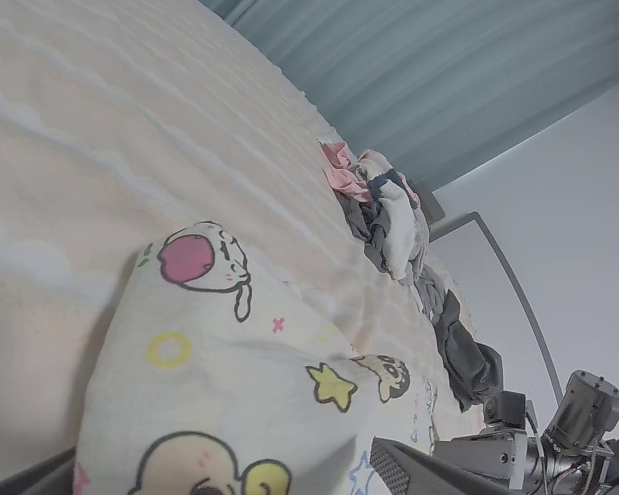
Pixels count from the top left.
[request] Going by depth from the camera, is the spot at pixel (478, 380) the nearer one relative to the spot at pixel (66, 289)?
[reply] no
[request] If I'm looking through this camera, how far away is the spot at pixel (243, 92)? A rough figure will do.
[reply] 0.41 metres or so.
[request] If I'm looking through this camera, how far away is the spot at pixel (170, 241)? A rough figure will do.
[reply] About 0.12 metres from the camera.
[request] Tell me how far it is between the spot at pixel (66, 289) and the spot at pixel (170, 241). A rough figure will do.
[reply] Around 0.05 metres, point to point.
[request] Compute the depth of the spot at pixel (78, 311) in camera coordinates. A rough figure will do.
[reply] The depth is 0.08 metres.
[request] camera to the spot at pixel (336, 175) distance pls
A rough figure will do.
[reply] 0.52 metres.
